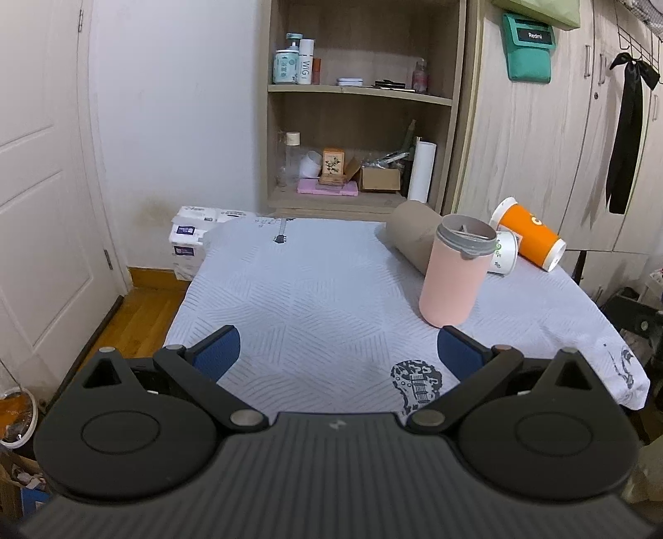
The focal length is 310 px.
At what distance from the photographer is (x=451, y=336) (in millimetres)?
123

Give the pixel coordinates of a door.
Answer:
(37, 207)

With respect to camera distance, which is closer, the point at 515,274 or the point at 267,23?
the point at 515,274

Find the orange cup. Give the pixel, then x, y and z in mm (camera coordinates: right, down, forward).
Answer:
(530, 238), at (324, -28, 439)

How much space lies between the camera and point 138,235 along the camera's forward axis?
4.032ft

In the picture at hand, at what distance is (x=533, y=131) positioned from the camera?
62.5cm

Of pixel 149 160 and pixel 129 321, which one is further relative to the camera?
pixel 129 321

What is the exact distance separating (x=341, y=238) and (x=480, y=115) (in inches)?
18.72

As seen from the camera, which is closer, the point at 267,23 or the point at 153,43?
the point at 267,23

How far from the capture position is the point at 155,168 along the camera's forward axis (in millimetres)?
1074

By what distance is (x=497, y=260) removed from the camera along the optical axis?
0.387 meters

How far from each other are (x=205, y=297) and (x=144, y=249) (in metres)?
1.210

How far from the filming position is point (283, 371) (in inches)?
10.10

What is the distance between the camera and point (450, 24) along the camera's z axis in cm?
59.9

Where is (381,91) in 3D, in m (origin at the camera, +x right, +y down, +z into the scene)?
(0.111, -0.396, 0.664)

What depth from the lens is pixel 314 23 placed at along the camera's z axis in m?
0.773

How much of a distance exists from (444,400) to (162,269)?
1531 millimetres

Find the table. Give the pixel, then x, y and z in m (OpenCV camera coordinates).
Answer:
[310,290], at (-0.028, 0.040, 0.360)

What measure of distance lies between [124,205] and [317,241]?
1.170 metres

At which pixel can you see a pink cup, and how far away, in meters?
[453, 275], 0.275 meters

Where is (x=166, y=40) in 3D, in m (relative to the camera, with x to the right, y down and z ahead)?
(-0.626, -0.799, 0.812)
